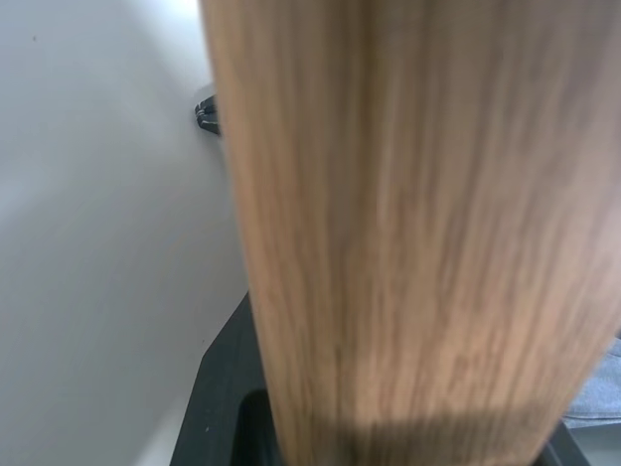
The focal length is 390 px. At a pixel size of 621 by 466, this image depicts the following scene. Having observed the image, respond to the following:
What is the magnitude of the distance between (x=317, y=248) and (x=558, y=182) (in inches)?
1.02

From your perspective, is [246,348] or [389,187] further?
[246,348]

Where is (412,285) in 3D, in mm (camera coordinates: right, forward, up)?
(12, 45, -6)

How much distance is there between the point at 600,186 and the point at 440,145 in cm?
1.9

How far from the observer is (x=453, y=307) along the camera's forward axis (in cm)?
4.6

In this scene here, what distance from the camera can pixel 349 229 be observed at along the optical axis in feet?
0.133

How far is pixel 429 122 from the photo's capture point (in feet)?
0.122

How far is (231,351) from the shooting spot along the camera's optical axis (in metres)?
0.066

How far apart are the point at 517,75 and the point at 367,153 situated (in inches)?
0.61

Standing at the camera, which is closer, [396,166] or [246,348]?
[396,166]

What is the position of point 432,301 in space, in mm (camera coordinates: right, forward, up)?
(14, 46, -8)

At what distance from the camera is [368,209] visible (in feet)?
0.133

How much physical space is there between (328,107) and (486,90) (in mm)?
15

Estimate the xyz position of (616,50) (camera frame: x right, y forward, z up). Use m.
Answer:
(0.027, 0.034, 0.016)

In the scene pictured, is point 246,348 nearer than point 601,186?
No

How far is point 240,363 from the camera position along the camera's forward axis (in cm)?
6.3

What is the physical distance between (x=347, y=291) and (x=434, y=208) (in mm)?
13

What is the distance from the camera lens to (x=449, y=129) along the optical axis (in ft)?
0.123

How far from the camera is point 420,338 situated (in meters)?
0.048

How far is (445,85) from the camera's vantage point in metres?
0.036

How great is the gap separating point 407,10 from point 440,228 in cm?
2.1
